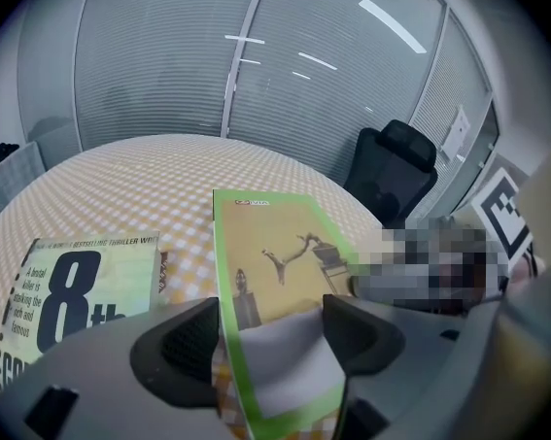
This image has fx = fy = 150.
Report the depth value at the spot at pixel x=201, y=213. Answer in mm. 190
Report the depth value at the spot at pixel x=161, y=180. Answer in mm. 224
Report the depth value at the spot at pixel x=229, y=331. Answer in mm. 87
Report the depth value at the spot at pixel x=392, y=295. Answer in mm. 93
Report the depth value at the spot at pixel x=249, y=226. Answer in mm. 153
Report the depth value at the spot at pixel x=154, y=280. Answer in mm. 85
